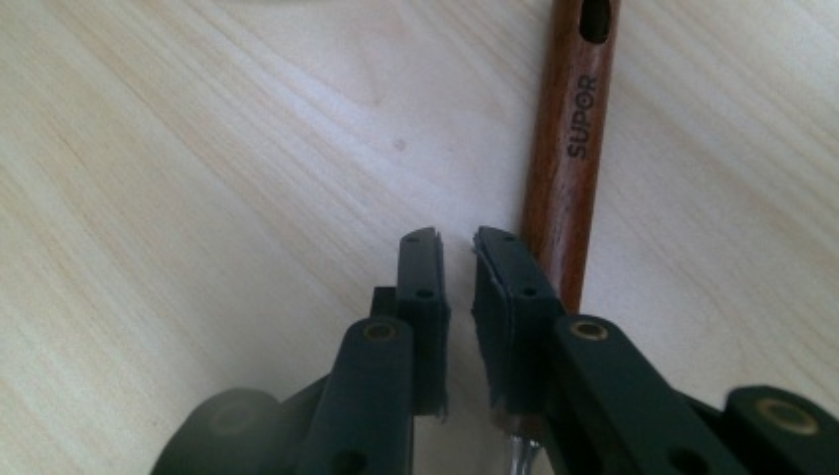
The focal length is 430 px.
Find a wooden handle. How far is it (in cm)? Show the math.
Location: (580, 46)
Edge pixels: (534, 148), (598, 156)
Span in the image = sqrt((598 - 534)**2 + (156 - 148)**2) = 64 px
Real span ~ 1.3 cm
Distance from the camera = focal length * real span / span in the image = 430 * 1.3 / 64 = 8.7 cm
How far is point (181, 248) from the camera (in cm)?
12.3
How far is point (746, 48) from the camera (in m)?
0.123
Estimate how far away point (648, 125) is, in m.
0.121
